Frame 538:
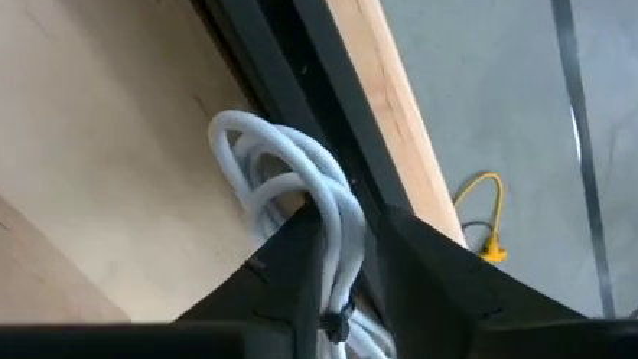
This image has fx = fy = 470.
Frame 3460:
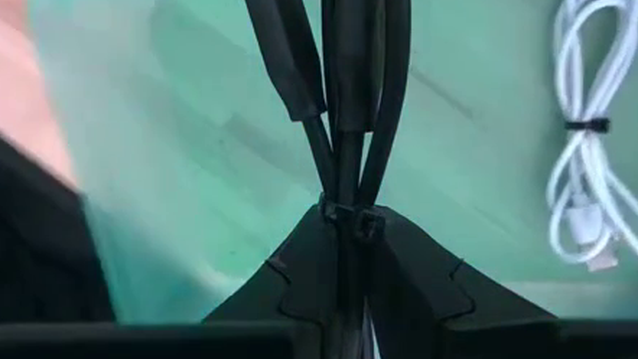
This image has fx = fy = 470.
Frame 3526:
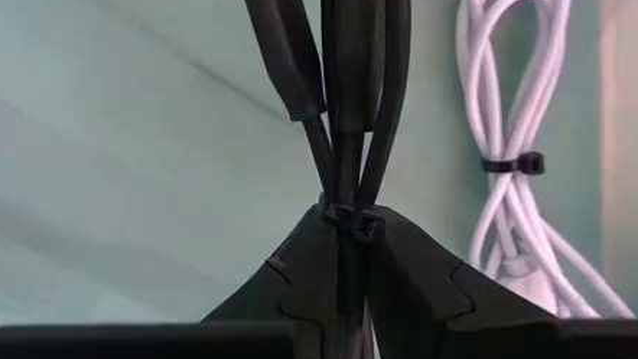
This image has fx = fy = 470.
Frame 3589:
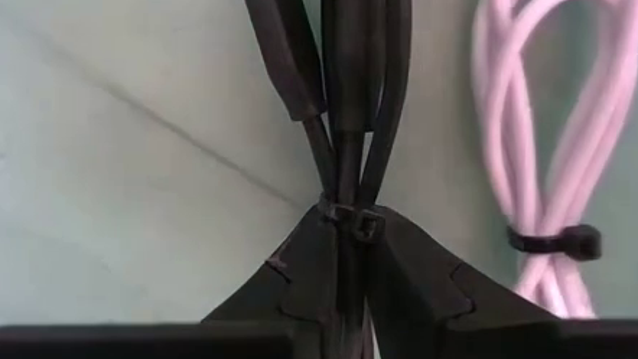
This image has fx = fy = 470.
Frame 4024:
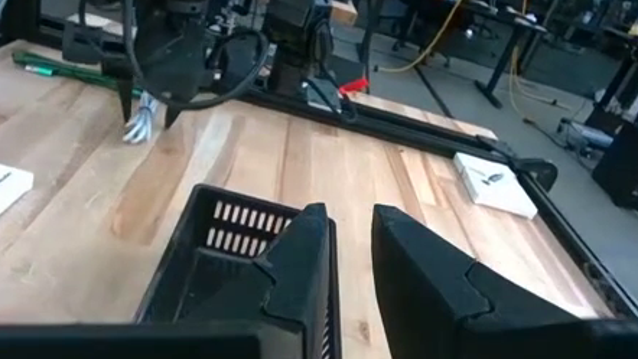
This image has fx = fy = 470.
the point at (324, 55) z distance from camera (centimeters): 62.8
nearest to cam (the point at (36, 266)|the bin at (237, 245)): point at (36, 266)
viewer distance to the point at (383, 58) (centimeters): 409.3
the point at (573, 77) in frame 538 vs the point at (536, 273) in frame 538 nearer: point at (573, 77) in frame 538
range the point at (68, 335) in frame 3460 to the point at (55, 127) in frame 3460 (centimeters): 28.6
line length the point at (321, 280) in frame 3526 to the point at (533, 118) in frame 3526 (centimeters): 10.0
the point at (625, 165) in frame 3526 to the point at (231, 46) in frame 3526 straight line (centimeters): 13.4
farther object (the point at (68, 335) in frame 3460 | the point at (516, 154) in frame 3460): point at (516, 154) in frame 3460
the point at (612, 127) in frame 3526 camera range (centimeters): 15.1
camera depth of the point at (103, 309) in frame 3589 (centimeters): 12.0
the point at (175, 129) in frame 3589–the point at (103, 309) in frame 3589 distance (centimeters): 5.2
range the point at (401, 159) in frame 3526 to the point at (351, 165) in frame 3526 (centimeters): 6.1
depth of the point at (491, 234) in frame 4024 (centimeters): 54.4
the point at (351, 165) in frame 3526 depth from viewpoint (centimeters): 9.5
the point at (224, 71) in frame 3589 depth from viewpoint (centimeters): 9.9
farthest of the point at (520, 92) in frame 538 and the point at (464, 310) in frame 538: point at (520, 92) in frame 538
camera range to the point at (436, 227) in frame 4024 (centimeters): 52.0
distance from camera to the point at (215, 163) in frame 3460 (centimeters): 26.3
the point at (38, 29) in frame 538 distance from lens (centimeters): 8.6
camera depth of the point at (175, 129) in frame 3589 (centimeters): 10.3
